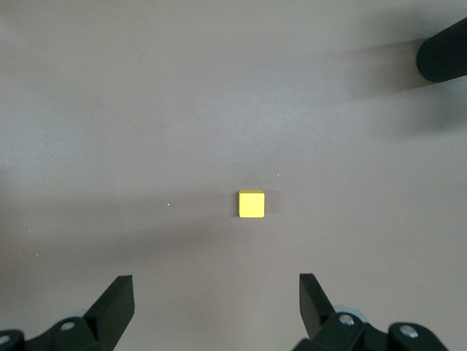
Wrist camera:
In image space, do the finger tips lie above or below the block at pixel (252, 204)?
below
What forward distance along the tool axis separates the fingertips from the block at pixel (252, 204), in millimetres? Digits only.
409
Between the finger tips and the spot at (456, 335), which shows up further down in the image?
the spot at (456, 335)
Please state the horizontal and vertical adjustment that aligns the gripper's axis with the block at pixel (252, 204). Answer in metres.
0.049 to the right; 0.044 down
